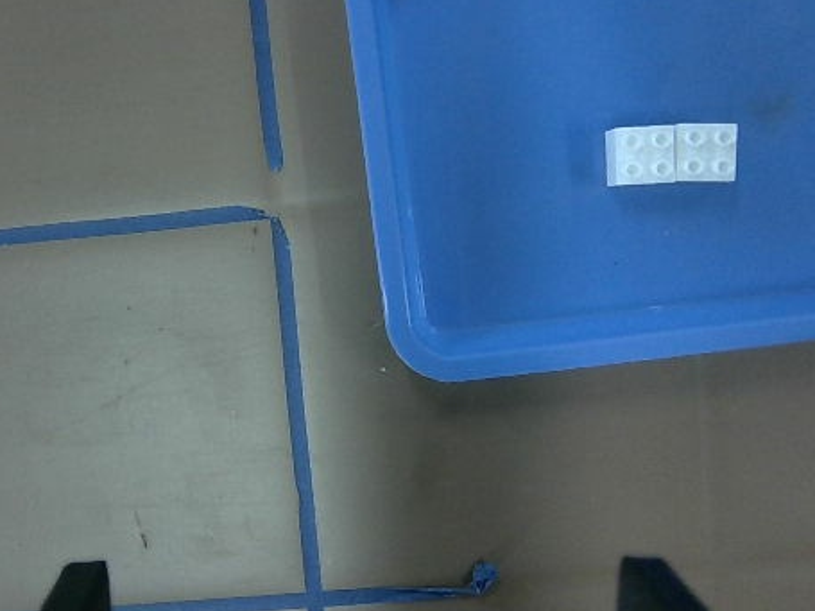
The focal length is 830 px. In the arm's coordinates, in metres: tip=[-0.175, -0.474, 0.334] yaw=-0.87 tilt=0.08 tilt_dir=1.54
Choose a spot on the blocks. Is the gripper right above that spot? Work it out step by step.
Blocks: at (670, 154)
Spot straight below the gripper: (360, 337)
Error right in the image ~ 0.173 m
Error up in the image ~ 0.105 m
Image right, in the arm's axes = (cos(yaw), sin(yaw)) = (cos(-0.87), sin(-0.87)) = (0.645, -0.764)
Image up, in the arm's axes = (-sin(yaw), cos(yaw)) = (0.764, 0.645)
Move = error right * image right + error up * image up = 0.173 * (0.645, -0.764) + 0.105 * (0.764, 0.645) = (0.192, -0.064) m
Goal = tip + move = (-0.175, -0.474) + (0.192, -0.064) = (0.017, -0.538) m
Distance to move = sqrt(0.192**2 + (-0.064)**2) = 0.202 m
Lined up (within 0.02 m)? 0.202 >= 0.02, so no
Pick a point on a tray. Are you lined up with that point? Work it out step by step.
Tray: at (588, 357)
Spot straight below the gripper: (360, 337)
Error right in the image ~ 0.126 m
Error up in the image ~ -0.007 m
Image right, in the arm's axes = (cos(yaw), sin(yaw)) = (cos(-0.87), sin(-0.87)) = (0.645, -0.764)
Image up, in the arm's axes = (-sin(yaw), cos(yaw)) = (0.764, 0.645)
Move = error right * image right + error up * image up = 0.126 * (0.645, -0.764) + (-0.007) * (0.764, 0.645) = (0.076, -0.101) m
Goal = tip + move = (-0.175, -0.474) + (0.076, -0.101) = (-0.099, -0.575) m
Distance to move = sqrt(0.076**2 + (-0.101)**2) = 0.126 m
Lined up (within 0.02 m)? 0.126 >= 0.02, so no
